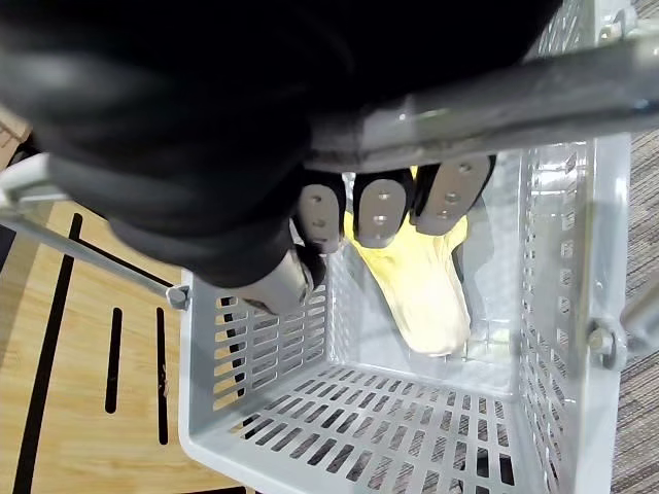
the depth at the spot at pixel (40, 61) (cm)? Number only.

3.7

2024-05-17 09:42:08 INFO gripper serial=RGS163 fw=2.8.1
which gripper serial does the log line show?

The log line shows gripper serial RGS163.

i need the depth for the grey plastic basket at pixel (269, 360)
Give it in cm. Number only.

28.6

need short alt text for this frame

Wrist view of a dark gripper over a grey plastic basket with a yellow and white item inside.

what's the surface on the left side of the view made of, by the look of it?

It looks like light wood with black slots or strips in it.

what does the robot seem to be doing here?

It seems to be picking something up from or placing it into a container.

